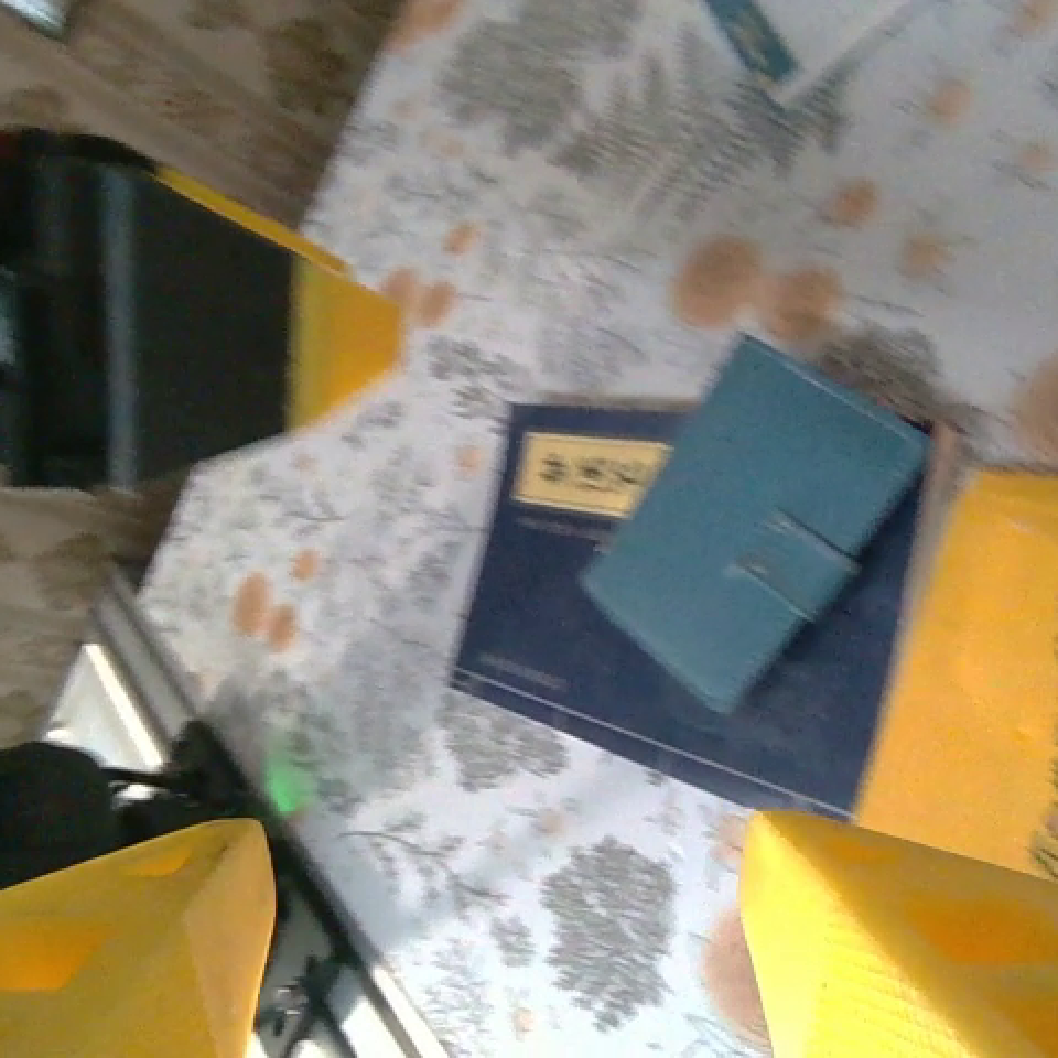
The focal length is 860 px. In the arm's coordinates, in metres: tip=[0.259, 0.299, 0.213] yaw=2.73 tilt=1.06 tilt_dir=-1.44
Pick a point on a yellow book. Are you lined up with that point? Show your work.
Yellow book: pixel (1034, 739)
Where the gripper would land if it went straight down: (1007, 870)
Offset right in the picture: about 0.017 m
Offset up in the picture: about 0.030 m
Picture right, in the arm's axes = (cos(yaw), sin(yaw)) = (cos(2.73), sin(2.73)) = (-0.916, 0.400)
Picture up, in the arm's axes = (-sin(yaw), cos(yaw)) = (-0.400, -0.916)
Move = offset right * picture right + offset up * picture up = 0.017 * (-0.916, 0.400) + 0.030 * (-0.400, -0.916) = (-0.028, -0.021) m
Target = tip + move = (0.259, 0.299) + (-0.028, -0.021) = (0.231, 0.278) m
Distance to move = sqrt((-0.028)^2 + (-0.021)^2) = 0.035 m
Lined up (within 0.02 m)? 0.035 >= 0.02, so no
